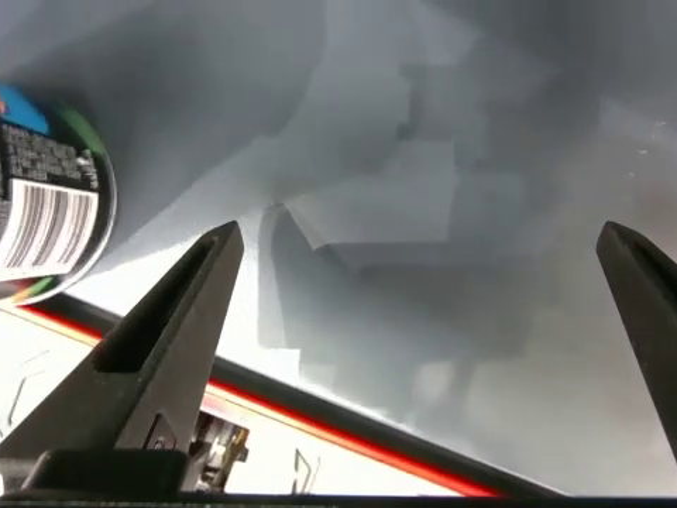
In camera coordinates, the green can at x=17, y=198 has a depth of 0.113 metres.
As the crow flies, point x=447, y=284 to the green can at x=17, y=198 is 0.120 metres.
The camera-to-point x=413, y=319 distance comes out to 0.156 metres.
